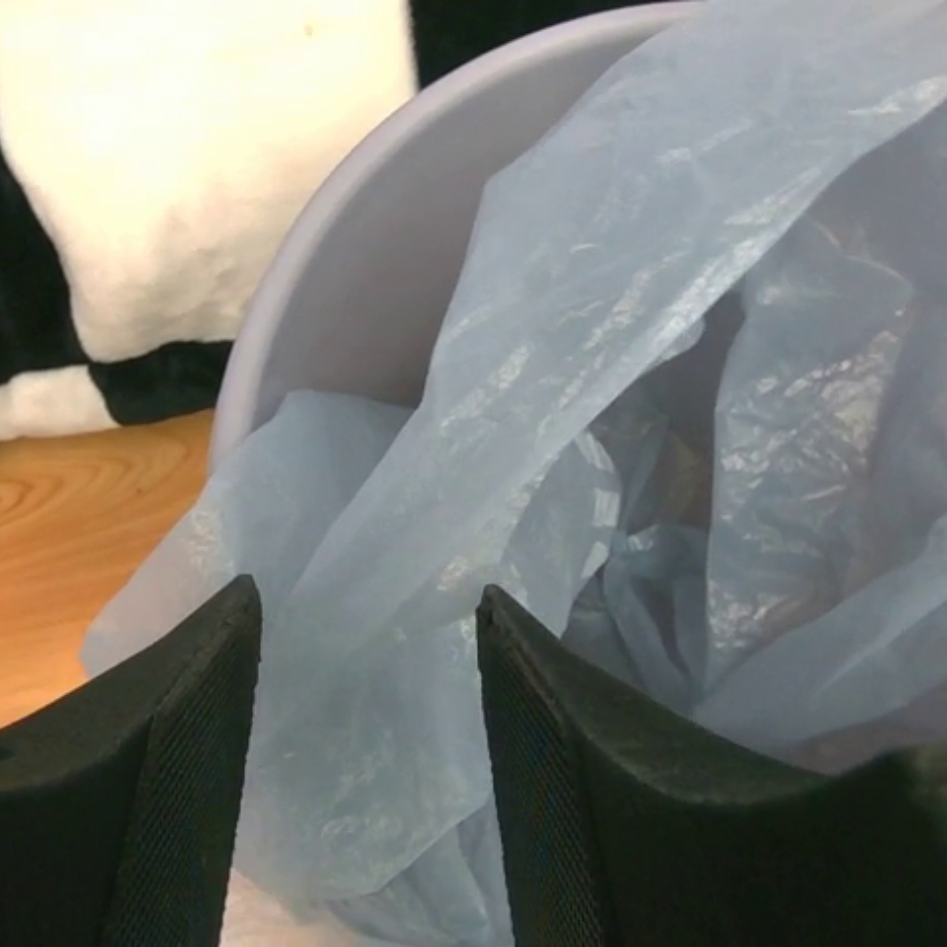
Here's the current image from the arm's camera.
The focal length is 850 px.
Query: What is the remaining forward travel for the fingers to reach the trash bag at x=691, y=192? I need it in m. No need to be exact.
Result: About 0.06 meters
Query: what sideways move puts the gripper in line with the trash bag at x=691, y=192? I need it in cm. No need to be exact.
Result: Right 6 centimeters
